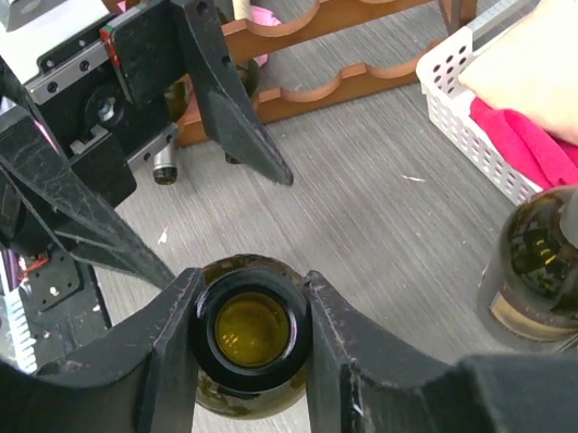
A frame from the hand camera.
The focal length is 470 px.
**What distance is there between the spot at x=112, y=250 and the spot at x=195, y=195?
(1) 13.1 inches (2) 6.2 inches (3) 3.0 inches (4) 27.5 inches**
(1)

**What distance is there between the spot at x=513, y=306 and the spot at x=3, y=163?
(1) 5.2 inches (2) 24.7 inches (3) 11.3 inches**
(3)

**What distance is there between the spot at x=437, y=233 and the spot at x=346, y=35?
(1) 1.6 inches (2) 11.0 inches (3) 5.8 inches (4) 3.1 inches**
(2)

**Compare the depth of the spot at x=346, y=35 and the spot at x=437, y=233. Which is farther?
(1) the spot at x=346, y=35 (2) the spot at x=437, y=233**
(1)

**Estimate the camera's range to the spot at x=195, y=195.
(1) 13.0 inches (2) 22.4 inches**
(2)

**Need depth of the spot at x=513, y=306 from the camera.
(1) 6.5 inches (2) 11.5 inches (3) 20.3 inches**
(2)

**Determine whether the spot at x=112, y=250 is located at a distance greater than 20 inches from the camera.
(1) Yes (2) No**
(2)

